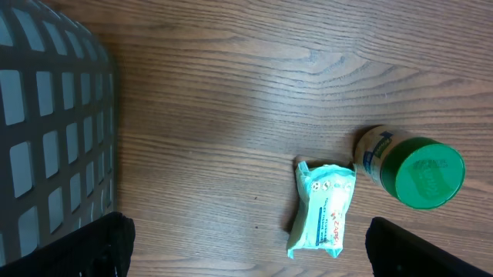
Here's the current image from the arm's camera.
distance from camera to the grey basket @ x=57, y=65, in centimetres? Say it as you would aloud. Fifteen centimetres
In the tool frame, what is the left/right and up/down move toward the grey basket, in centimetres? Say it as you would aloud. Left eleven centimetres, up five centimetres
